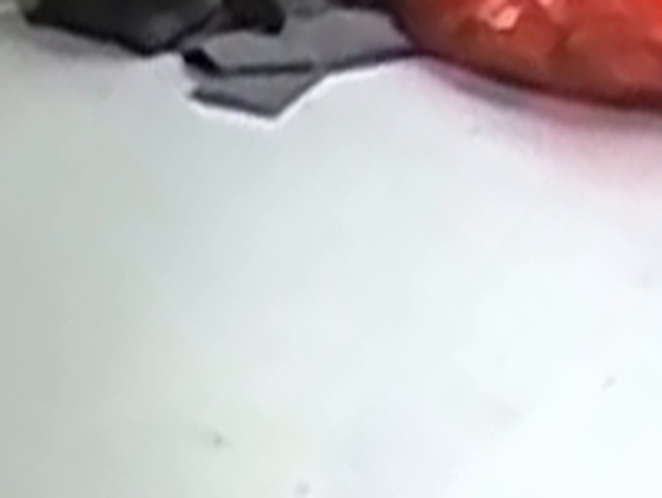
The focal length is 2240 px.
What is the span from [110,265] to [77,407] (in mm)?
92

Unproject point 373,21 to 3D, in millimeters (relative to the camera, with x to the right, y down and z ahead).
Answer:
(24, -126, 1251)

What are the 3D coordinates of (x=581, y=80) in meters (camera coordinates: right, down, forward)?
(0.131, -0.088, 1.175)

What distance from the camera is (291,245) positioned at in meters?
0.942

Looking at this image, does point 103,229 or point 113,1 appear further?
point 113,1

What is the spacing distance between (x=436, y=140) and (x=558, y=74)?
118mm

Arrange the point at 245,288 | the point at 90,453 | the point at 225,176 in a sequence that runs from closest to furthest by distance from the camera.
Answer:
the point at 90,453 → the point at 245,288 → the point at 225,176

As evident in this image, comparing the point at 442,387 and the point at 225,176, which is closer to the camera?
the point at 442,387

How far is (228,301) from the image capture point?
91.2 centimetres

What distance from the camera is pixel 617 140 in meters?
1.140

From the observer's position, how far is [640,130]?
1165 millimetres

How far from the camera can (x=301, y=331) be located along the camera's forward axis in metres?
0.893

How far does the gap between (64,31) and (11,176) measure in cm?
22.3

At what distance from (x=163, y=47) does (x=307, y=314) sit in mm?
349

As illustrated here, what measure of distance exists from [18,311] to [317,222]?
0.136m

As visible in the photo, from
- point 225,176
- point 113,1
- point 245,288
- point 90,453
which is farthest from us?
point 113,1

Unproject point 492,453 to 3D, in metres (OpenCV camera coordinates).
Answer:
(0.061, 0.077, 0.844)

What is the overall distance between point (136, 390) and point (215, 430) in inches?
1.52

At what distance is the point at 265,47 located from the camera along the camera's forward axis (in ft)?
3.943

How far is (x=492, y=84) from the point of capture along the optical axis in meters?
1.196

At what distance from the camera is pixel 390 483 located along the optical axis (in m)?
0.804

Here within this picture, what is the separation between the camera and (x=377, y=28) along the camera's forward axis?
125.0 cm
